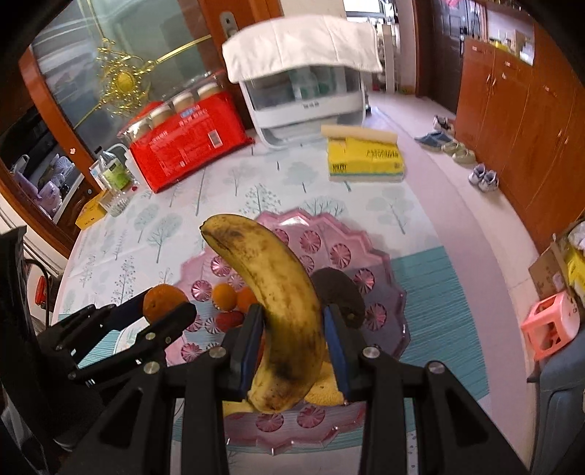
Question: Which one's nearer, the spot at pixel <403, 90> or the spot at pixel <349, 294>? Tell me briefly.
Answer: The spot at pixel <349, 294> is nearer the lens.

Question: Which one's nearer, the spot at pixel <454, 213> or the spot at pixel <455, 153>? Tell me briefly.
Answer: The spot at pixel <454, 213> is nearer the lens.

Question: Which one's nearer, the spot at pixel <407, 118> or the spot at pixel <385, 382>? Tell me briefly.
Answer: The spot at pixel <385, 382> is nearer the lens.

